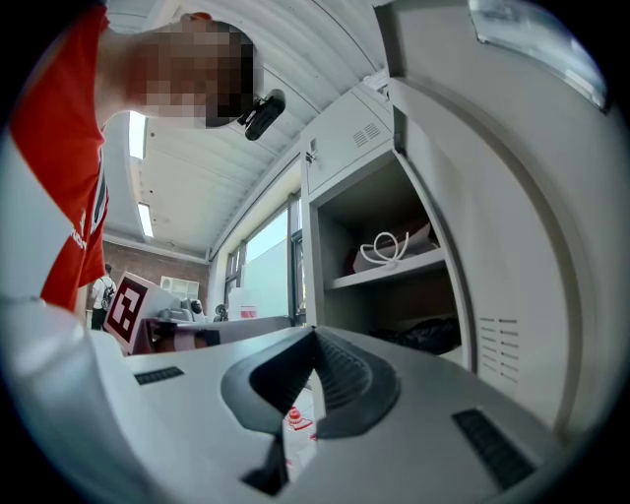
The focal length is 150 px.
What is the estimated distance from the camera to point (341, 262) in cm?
43.7

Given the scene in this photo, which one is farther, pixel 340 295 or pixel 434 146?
pixel 340 295

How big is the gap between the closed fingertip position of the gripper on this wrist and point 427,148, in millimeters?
252

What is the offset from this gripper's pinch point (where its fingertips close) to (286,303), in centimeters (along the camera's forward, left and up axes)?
(147.8, 31.7, -53.6)

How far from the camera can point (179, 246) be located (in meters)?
3.413

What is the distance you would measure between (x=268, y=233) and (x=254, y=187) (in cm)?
75.0

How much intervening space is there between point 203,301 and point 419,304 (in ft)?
15.153

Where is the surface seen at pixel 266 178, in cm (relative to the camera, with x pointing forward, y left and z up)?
(182.1, 66.6, 96.4)

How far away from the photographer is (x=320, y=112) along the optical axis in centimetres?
127.4

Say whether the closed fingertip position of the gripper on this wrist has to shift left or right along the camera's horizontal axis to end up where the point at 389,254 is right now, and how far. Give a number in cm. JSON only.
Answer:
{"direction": "right", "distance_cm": 19.2}

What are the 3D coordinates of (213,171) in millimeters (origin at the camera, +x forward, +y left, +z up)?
(1749, 1486, 1141)

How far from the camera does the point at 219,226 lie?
2.974 m

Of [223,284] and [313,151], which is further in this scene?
[223,284]

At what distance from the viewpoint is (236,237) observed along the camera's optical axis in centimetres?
289.9

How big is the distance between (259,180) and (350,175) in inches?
80.95

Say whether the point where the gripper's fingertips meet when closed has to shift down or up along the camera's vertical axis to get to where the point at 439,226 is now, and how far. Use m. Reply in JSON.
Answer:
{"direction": "up", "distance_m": 0.087}

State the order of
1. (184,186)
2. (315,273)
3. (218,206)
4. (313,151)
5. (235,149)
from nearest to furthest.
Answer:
(315,273)
(313,151)
(235,149)
(184,186)
(218,206)

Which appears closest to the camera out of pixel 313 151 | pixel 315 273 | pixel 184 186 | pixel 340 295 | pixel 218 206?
pixel 315 273

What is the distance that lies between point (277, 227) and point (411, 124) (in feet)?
7.091

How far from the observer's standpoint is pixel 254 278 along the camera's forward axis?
89.12 inches

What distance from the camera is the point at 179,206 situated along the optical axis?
7.087ft

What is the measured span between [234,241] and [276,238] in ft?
5.013

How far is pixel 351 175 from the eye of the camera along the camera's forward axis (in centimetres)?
31.6

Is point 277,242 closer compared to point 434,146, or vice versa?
point 434,146

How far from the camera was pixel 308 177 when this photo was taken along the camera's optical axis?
16.93 inches

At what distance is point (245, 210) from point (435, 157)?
2.631 metres

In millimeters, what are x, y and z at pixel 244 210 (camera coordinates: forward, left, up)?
(2330, 1209, 687)
